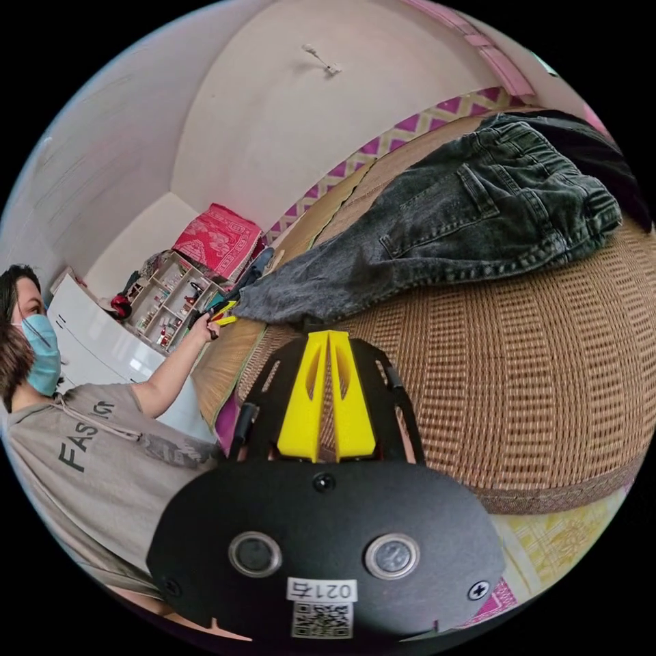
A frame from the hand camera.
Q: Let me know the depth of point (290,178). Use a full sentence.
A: Point (290,178) sits 2.06 m from the camera.
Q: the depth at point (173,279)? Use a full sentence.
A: In camera coordinates, point (173,279) has a depth of 2.66 m.
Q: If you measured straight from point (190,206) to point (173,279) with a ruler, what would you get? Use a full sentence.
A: The 3D distance between point (190,206) and point (173,279) comes to 1.65 m.
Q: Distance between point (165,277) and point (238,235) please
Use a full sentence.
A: The actual distance between point (165,277) and point (238,235) is close to 1.53 m.
